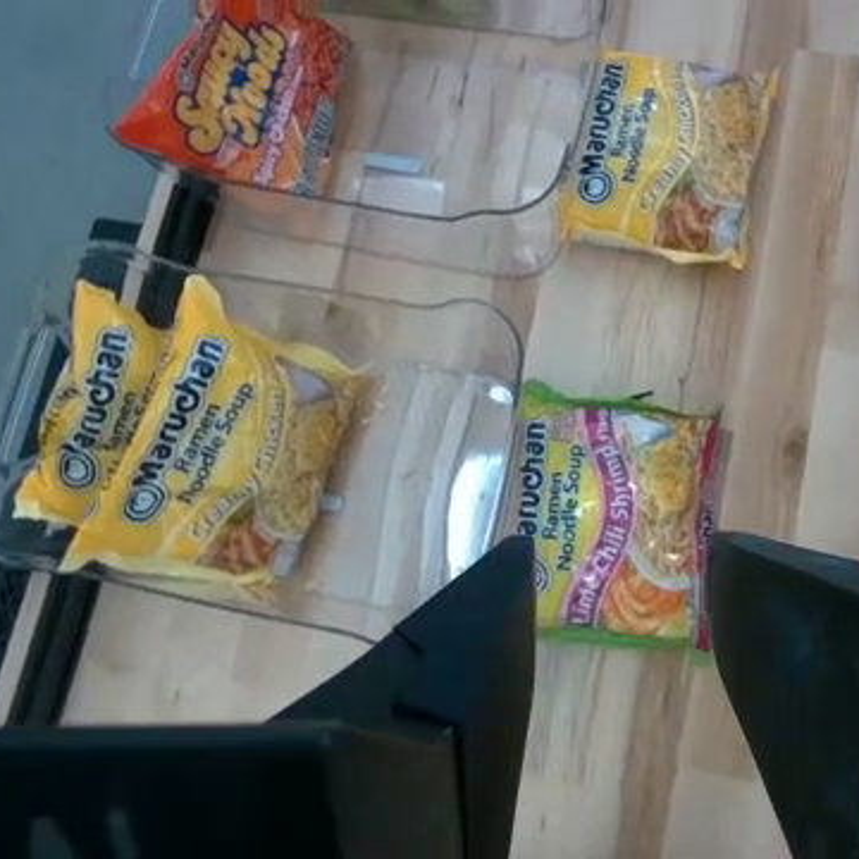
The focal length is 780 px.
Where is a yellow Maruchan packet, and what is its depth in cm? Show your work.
Location: (676, 115)
Edges: (581, 141), (752, 173)
Size in the image = √((752 - 581)² + (173 - 141)²) = 174 px
True size ≈ 10.3 cm
Distance = focal length · true size / size in the image = 780 · 10.3 / 174 = 46.2 cm
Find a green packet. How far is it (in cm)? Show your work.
Location: (614, 454)
Edges: (609, 639), (618, 398)
Size in the image = √((618 - 609)² + (639 - 398)²) = 241 px
True size ≈ 13.3 cm
Distance = focal length · true size / size in the image = 780 · 13.3 / 241 = 43.0 cm
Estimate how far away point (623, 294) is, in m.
0.481
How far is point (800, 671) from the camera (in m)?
0.076
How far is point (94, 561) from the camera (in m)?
0.381
